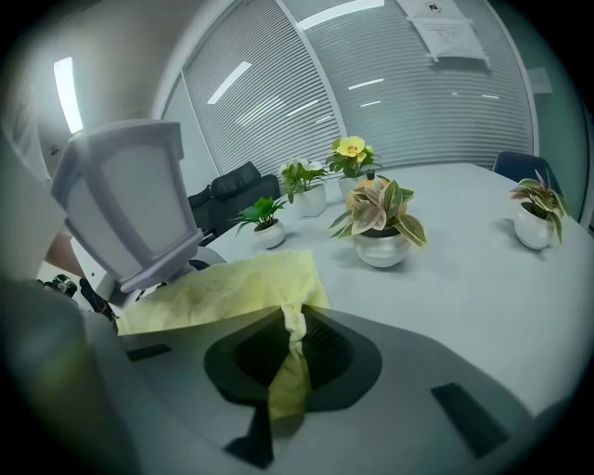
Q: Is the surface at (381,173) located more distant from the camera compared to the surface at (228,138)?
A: no
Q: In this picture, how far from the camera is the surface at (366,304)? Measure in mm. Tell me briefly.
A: The camera is separated from the surface at (366,304) by 111mm.
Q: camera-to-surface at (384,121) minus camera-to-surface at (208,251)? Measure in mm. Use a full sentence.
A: The camera's distance to the surface at (384,121) is greater than its distance to the surface at (208,251) by 322mm.
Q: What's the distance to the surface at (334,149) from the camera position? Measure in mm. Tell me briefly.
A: The surface at (334,149) appears at a camera distance of 287mm.
